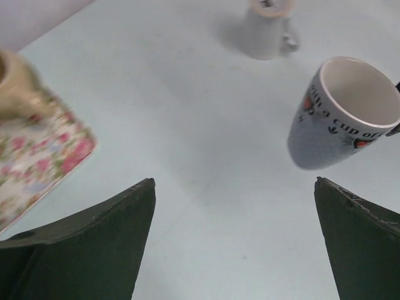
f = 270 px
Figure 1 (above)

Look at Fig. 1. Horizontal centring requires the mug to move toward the left.
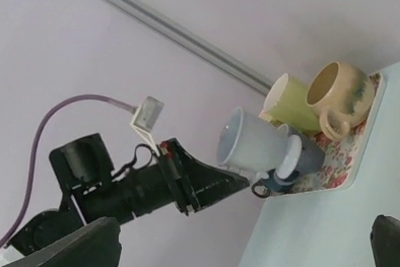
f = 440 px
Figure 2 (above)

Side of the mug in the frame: right.
